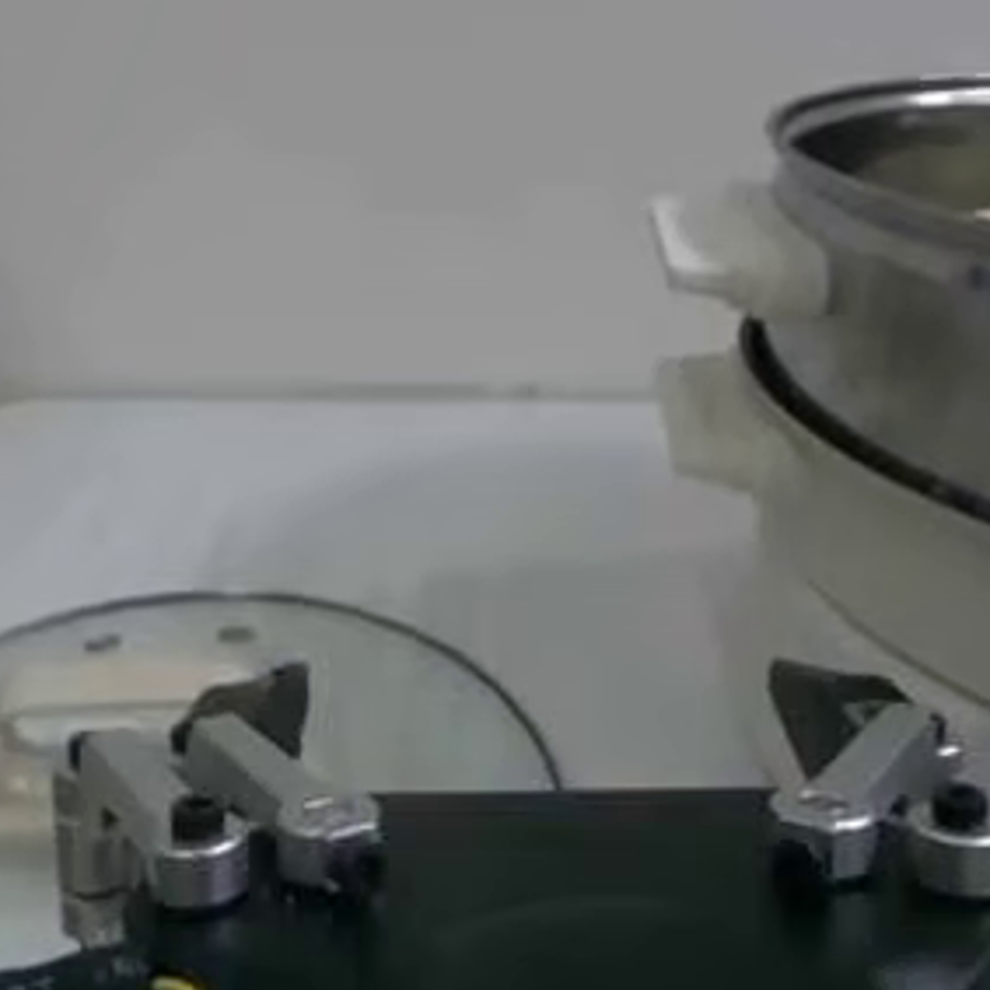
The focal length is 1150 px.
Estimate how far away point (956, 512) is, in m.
0.286
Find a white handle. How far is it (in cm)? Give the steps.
Position in the image: (739, 257)
Opposite edges: (659, 250), (820, 250)
Size in pixels = 820 - 659 = 161 px
Physical size ≈ 4.6 cm
Distance = focal length * physical size / size in pixels = 1150 * 4.6 / 161 = 32.9 cm
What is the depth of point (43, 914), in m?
0.352
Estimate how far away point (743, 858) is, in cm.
16.1
